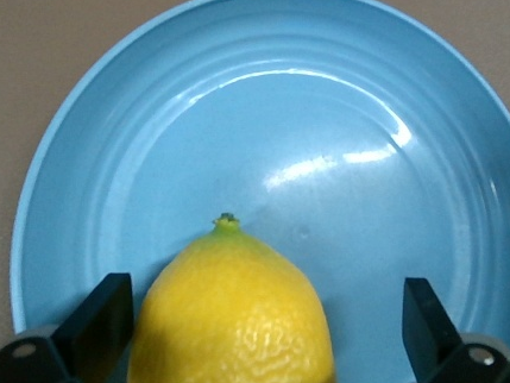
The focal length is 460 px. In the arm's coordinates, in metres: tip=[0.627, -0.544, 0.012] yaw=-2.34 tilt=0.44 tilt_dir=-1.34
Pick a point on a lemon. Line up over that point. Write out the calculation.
Lemon: pixel (233, 326)
Going straight down, the gripper lands at: (268, 299)
Offset right in the picture ≈ -0.016 m
Offset up in the picture ≈ -0.003 m
Picture right, in the arm's axes = (cos(yaw), sin(yaw)) = (cos(-2.34), sin(-2.34)) = (-0.696, -0.718)
Picture up, in the arm's axes = (-sin(yaw), cos(yaw)) = (0.718, -0.696)
Move = offset right × picture right + offset up × picture up = -0.016 × (-0.696, -0.718) + (-0.003) × (0.718, -0.696) = (0.009, 0.014) m
New position = tip + move = (0.627, -0.544) + (0.009, 0.014) = (0.636, -0.530) m
Distance to move = √(0.009² + 0.014²) = 0.017 m
Lined up already (within 0.02 m)? 0.017 < 0.02, so yes
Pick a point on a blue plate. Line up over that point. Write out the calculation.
Blue plate: pixel (389, 98)
Going straight down, the gripper lands at: (268, 299)
Offset right in the picture ≈ 0.054 m
Offset up in the picture ≈ 0.080 m
Picture right, in the arm's axes = (cos(yaw), sin(yaw)) = (cos(-2.34), sin(-2.34)) = (-0.696, -0.718)
Picture up, in the arm's axes = (-sin(yaw), cos(yaw)) = (0.718, -0.696)
Move = offset right × picture right + offset up × picture up = 0.054 × (-0.696, -0.718) + 0.080 × (0.718, -0.696) = (0.020, -0.094) m
New position = tip + move = (0.627, -0.544) + (0.020, -0.094) = (0.647, -0.638) m
Distance to move = √(0.020² + (-0.094)²) = 0.096 m
Lined up already (within 0.02 m)? 0.096 ≥ 0.02, so no
